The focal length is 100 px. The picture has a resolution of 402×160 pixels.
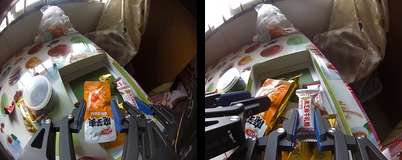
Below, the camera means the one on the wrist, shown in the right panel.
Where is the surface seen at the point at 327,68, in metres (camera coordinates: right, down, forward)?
(0.057, -0.027, 0.220)

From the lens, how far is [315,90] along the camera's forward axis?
13.4 centimetres

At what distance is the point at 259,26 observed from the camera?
374 mm

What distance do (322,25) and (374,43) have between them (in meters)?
0.36

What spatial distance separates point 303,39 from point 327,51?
0.21m

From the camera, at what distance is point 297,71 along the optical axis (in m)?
0.22

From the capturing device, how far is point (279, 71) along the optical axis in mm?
230

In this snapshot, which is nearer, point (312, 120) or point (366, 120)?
point (312, 120)

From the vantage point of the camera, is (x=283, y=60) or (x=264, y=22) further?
(x=264, y=22)

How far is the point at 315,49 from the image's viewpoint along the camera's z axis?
0.29 metres

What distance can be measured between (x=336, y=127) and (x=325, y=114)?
0.089 feet

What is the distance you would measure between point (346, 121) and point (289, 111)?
8.7cm

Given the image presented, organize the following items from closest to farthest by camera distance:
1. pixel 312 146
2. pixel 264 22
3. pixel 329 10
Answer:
pixel 312 146 < pixel 264 22 < pixel 329 10

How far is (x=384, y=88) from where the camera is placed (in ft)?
1.75

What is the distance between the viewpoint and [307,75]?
0.680ft

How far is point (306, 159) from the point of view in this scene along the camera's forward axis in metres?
0.09

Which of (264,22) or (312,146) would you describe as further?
(264,22)

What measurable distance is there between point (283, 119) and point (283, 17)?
393 millimetres

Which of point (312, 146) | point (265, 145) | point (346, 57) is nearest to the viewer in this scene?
point (265, 145)

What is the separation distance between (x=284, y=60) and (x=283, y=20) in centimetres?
24.7

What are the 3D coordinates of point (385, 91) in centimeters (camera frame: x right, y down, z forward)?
(63.1, 7.6, 53.1)

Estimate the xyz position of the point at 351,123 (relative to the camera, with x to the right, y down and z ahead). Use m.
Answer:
(0.075, 0.068, 0.125)

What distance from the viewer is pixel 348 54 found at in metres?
0.45
